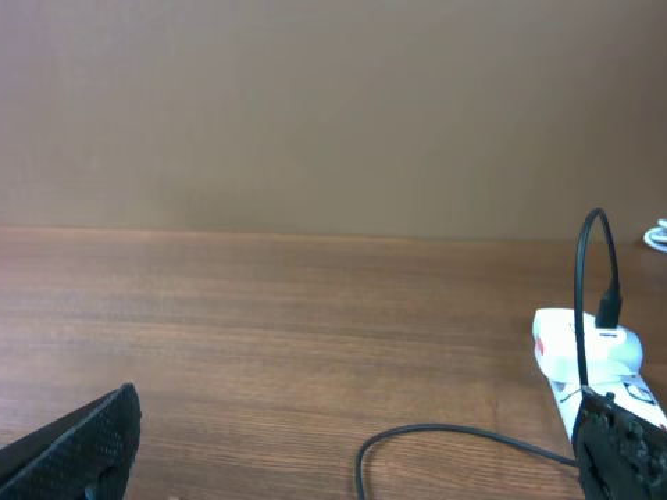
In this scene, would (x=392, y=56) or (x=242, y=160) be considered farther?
(x=242, y=160)

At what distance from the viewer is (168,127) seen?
2.043 feet

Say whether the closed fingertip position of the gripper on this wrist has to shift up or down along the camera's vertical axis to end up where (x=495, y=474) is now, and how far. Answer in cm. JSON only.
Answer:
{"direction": "down", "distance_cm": 11.1}

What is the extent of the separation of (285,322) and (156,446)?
0.17m

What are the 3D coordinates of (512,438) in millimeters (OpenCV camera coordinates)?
(126, 133, 309)

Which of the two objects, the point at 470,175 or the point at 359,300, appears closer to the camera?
the point at 359,300

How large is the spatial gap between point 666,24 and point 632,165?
0.16 m

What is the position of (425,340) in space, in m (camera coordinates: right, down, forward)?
(0.087, 0.085, 0.416)

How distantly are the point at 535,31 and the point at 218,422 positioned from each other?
0.52 m

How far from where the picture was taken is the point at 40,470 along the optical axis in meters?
0.07

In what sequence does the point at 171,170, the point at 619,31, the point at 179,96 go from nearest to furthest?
the point at 619,31 → the point at 179,96 → the point at 171,170

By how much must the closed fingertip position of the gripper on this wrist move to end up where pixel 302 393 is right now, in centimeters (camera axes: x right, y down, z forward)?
(-3.0, 8.1, 26.9)

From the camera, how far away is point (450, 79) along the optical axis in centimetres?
53.6

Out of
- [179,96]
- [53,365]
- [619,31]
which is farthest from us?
[179,96]

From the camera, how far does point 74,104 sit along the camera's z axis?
63.0cm

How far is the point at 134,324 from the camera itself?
0.47 m

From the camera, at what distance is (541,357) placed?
1.141 feet

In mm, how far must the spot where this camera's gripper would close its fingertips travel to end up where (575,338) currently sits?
272

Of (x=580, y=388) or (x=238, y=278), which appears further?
(x=238, y=278)

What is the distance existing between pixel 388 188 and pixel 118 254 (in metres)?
0.38

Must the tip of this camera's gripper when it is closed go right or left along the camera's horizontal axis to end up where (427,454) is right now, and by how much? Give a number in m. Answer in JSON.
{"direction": "right", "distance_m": 0.059}

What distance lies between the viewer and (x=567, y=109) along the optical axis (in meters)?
0.53

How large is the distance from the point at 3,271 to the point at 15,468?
644 mm

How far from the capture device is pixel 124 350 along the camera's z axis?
1.402 feet

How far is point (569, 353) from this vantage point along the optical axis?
311 millimetres

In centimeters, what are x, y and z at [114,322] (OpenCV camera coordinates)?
(-22.2, 7.4, 47.0)

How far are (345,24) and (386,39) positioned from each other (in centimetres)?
5.2
